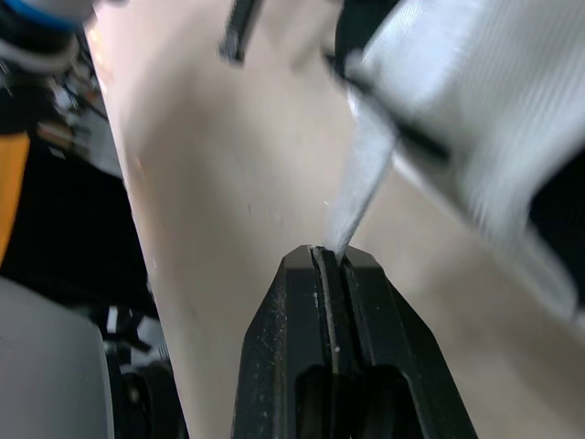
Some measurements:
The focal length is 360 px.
Can you measure the spot at pixel (250, 138) to the spot at pixel (228, 163)?
1: 20 mm 2: 38 mm 3: 70 mm
=> 1: 20 mm
Depth comparison between the spot at pixel (250, 138) and the spot at pixel (303, 300): which is farther?
1: the spot at pixel (303, 300) 2: the spot at pixel (250, 138)
=> 2: the spot at pixel (250, 138)
distance camera the spot at pixel (228, 187)
1: 350 mm 2: 201 mm
=> 2: 201 mm
At what distance from the camera does the spot at pixel (228, 163) appear?
1: 207 mm 2: 334 mm
=> 1: 207 mm
Under 40 mm from the camera, the spot at pixel (346, 285)?
1: No 2: Yes
=> 1: No
